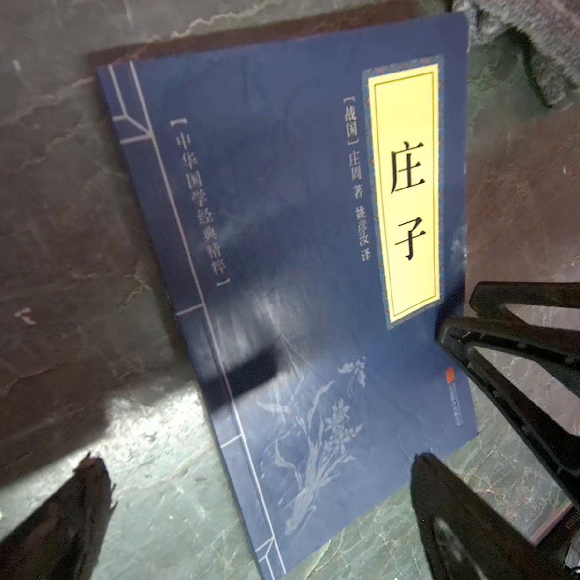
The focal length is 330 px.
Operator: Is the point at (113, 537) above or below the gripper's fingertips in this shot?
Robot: The point at (113, 537) appears below the gripper's fingertips in the shot.
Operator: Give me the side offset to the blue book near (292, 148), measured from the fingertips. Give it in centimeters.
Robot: About 1.1 cm right, I think.
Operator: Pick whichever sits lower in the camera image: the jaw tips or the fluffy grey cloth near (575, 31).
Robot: The jaw tips are lower in the camera image.
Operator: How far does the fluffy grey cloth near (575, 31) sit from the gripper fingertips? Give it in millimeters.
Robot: I'd put it at 202 mm.
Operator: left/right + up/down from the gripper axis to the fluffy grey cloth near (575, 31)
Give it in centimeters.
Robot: Move 13.0 cm right and 11.6 cm up.
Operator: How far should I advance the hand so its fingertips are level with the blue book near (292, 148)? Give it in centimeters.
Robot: Around 5.9 cm to go.
